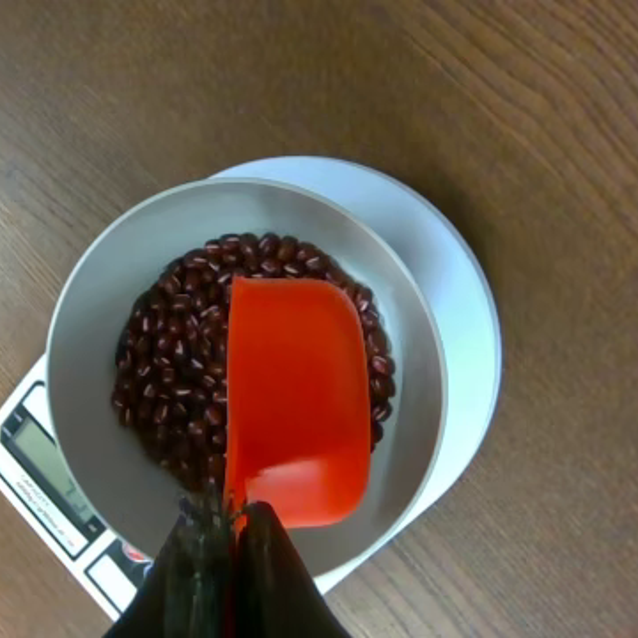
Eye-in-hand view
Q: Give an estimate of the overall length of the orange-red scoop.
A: 1.9 inches
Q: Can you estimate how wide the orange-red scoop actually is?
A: 1.0 inches
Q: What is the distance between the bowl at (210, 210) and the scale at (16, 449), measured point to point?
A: 6.2 inches
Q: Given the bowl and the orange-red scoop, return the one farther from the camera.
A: The bowl
